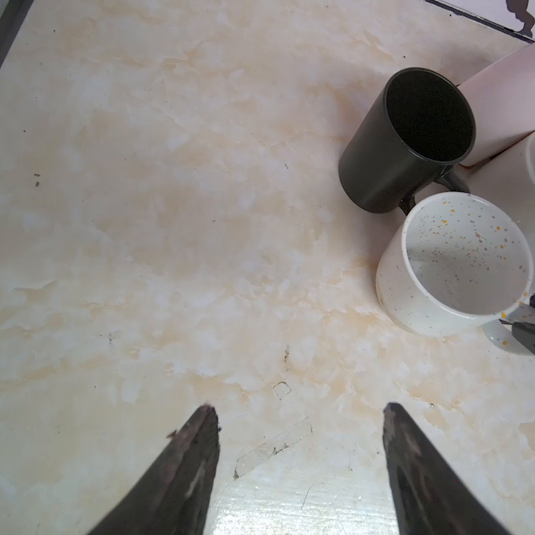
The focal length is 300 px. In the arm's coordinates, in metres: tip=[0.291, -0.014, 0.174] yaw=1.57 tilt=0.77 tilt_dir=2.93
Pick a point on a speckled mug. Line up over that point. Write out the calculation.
Speckled mug: pixel (466, 262)
Going straight down, the gripper lands at: (255, 379)
Offset right in the image ≈ 0.177 m
Offset up in the image ≈ 0.089 m
Image right, in the arm's axes = (cos(yaw), sin(yaw)) = (cos(1.57), sin(1.57)) = (0.001, 1.000)
Image up, in the arm's axes = (-sin(yaw), cos(yaw)) = (-1.000, 0.001)
Move = offset right × image right + offset up × image up = 0.177 × (0.001, 1.000) + 0.089 × (-1.000, 0.001) = (-0.089, 0.177) m
New position = tip + move = (0.291, -0.014) + (-0.089, 0.177) = (0.202, 0.163) m
Distance to move = √((-0.089)² + 0.177²) = 0.198 m
Already lined up (within 0.02 m)? 0.198 ≥ 0.02, so no
